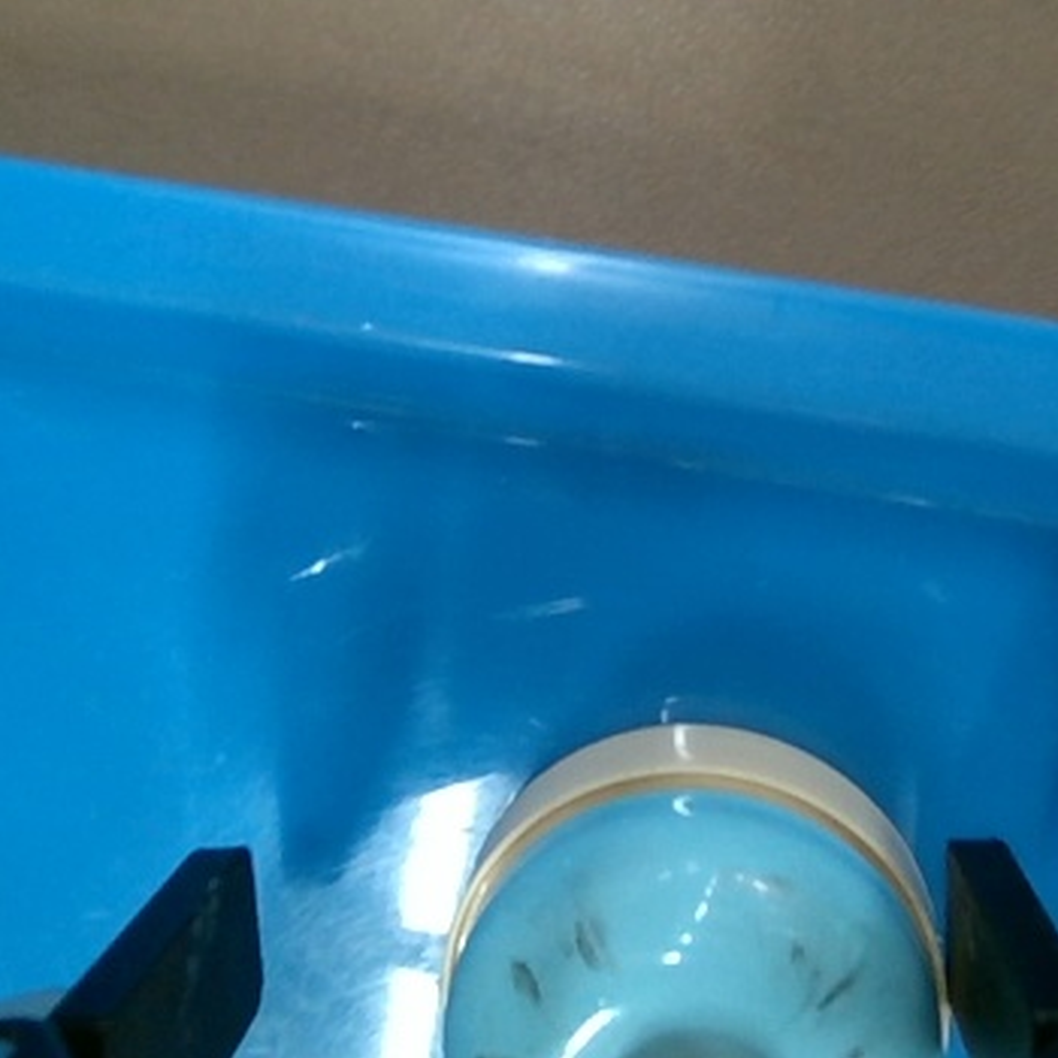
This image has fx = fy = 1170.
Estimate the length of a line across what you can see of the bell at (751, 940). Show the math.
Actual size ≈ 5.5 cm
Edge pixels: (448, 940), (938, 940)
Size in the image = 938 − 448 = 490 px
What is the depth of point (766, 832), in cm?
12.5
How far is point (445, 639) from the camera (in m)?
0.157
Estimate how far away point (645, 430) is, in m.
0.148
